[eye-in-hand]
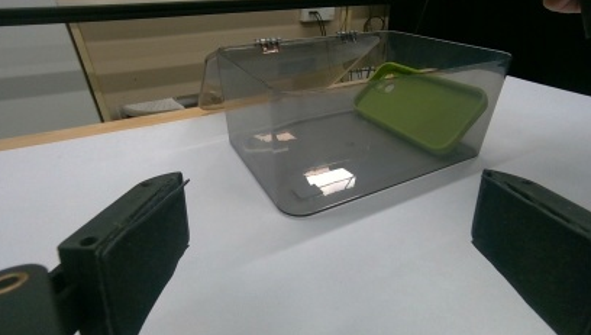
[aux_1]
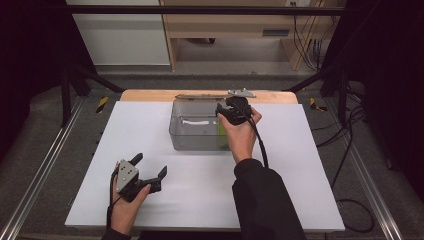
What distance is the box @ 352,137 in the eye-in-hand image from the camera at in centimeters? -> 22.3 cm
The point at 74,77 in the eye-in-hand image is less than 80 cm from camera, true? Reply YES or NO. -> NO
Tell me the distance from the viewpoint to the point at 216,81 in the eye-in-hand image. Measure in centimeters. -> 36.9 cm
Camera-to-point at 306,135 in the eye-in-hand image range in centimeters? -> 20.6 cm
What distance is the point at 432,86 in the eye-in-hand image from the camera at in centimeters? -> 23.6 cm
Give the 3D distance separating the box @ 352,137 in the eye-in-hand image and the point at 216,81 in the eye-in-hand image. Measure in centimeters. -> 21.3 cm
